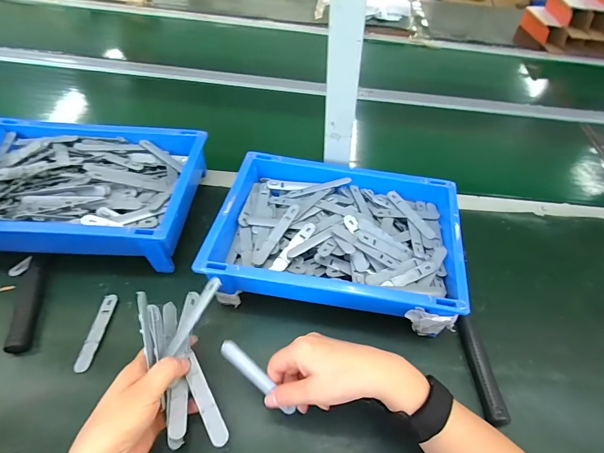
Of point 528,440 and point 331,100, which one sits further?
point 331,100

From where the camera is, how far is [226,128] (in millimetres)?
1978

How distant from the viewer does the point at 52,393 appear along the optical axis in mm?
396

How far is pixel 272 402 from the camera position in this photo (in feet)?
1.099

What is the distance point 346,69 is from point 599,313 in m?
0.482

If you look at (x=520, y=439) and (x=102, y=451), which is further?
(x=520, y=439)

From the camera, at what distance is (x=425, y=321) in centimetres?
39.2

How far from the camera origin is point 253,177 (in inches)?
20.89

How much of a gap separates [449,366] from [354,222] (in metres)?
0.213

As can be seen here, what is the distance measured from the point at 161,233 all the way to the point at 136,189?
0.376 ft

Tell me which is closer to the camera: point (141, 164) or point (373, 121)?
point (141, 164)

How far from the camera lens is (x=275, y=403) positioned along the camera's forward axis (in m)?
0.333

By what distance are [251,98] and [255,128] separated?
0.152 meters

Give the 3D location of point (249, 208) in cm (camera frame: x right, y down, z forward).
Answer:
(-7.0, -2.4, 49.5)

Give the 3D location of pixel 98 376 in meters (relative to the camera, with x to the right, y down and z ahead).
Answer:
(-0.223, 0.167, 0.409)

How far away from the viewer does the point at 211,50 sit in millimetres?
1990

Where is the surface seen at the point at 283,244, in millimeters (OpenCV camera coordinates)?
(-22, 23, 452)

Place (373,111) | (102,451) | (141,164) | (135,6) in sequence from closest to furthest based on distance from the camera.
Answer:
(102,451) < (141,164) < (135,6) < (373,111)

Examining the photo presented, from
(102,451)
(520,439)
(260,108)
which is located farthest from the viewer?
(260,108)

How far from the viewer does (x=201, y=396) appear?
13.20 inches

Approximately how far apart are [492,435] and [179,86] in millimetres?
1908

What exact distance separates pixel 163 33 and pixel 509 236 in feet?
6.524

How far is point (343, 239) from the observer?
433 millimetres
